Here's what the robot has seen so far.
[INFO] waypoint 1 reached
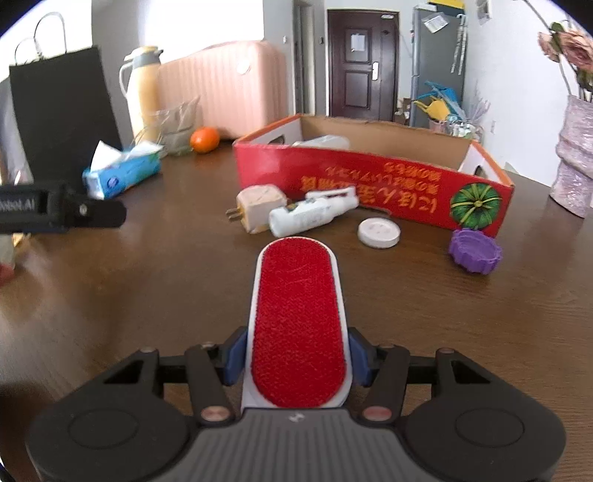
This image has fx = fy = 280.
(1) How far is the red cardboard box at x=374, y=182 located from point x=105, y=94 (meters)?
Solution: 0.586
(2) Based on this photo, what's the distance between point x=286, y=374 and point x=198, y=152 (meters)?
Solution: 0.554
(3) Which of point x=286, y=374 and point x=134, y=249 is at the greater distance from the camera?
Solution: point x=134, y=249
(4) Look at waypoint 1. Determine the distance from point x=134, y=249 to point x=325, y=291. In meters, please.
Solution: 0.234
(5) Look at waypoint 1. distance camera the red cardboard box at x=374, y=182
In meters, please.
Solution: 0.276
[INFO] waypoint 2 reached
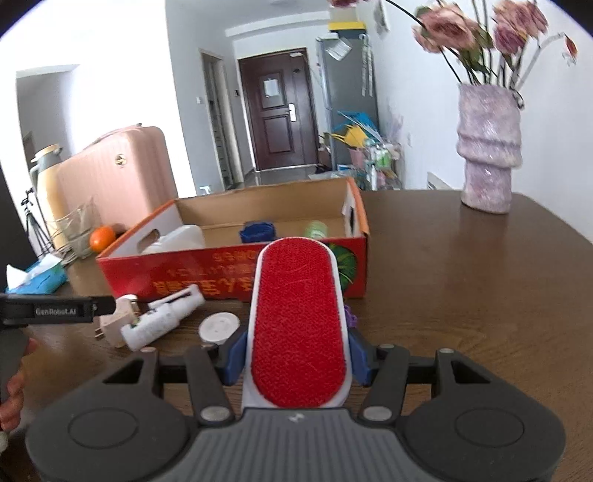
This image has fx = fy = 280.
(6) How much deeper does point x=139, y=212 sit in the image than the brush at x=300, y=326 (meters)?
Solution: 0.393
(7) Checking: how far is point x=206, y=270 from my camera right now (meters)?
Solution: 0.272
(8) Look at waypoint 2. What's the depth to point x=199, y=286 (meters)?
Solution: 0.286
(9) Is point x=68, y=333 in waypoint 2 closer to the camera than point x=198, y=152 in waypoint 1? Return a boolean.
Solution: True
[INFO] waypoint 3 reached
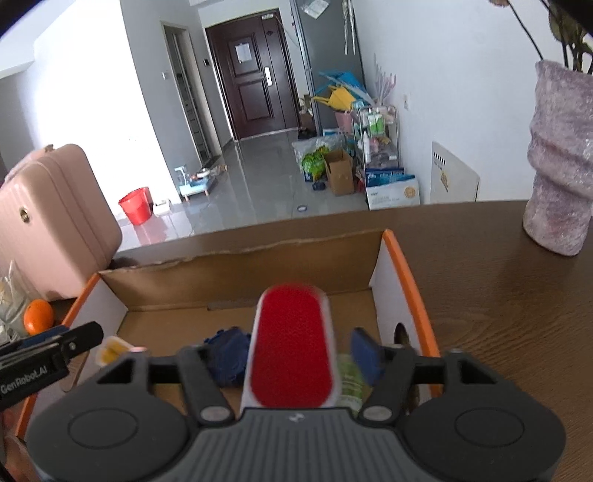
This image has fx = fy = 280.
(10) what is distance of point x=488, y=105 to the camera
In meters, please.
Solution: 0.585
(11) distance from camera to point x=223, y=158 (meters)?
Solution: 3.562
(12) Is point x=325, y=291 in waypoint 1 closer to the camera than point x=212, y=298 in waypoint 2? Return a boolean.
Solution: True
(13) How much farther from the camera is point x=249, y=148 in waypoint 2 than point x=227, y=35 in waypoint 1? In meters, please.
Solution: 2.452
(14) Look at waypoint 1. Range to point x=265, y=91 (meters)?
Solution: 0.478
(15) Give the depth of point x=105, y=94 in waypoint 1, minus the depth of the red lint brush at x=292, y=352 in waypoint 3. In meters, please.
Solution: 0.276
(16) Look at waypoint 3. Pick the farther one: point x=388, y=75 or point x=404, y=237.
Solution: point x=388, y=75
